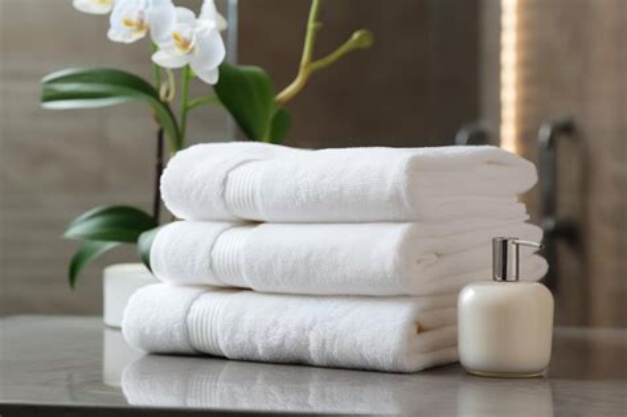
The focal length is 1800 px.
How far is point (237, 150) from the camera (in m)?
1.867
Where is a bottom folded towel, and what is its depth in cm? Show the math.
Position in the image: (294, 328)
Endpoints: (125, 318), (455, 336)
Span in the image = √((455 − 125)² + (336 − 318)²) = 330 px
Physical span ≈ 32.3 cm
Distance = focal length × physical span / span in the image = 1800 × 32.3 / 330 = 176.2 cm
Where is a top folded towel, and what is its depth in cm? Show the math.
Position in the image: (344, 184)
Endpoints: (162, 184), (535, 182)
Span in the image = √((535 − 162)² + (184 − 182)²) = 373 px
Physical span ≈ 36.5 cm
Distance = focal length × physical span / span in the image = 1800 × 36.5 / 373 = 176.1 cm
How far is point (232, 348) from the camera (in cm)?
179.8
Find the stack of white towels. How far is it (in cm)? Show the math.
Position in the image: (326, 250)
Endpoints: (131, 298), (536, 227)
Span in the image = √((536 − 131)² + (298 − 227)²) = 411 px
Physical span ≈ 40.1 cm
Distance = focal length × physical span / span in the image = 1800 × 40.1 / 411 = 175.6 cm
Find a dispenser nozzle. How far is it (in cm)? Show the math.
Position in the image: (508, 257)
Endpoints: (496, 279), (517, 238)
Span in the image = √((517 − 496)² + (279 − 238)²) = 46 px
Physical span ≈ 4.4 cm
Distance = focal length × physical span / span in the image = 1800 × 4.4 / 46 = 172.2 cm
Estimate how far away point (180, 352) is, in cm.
186.0
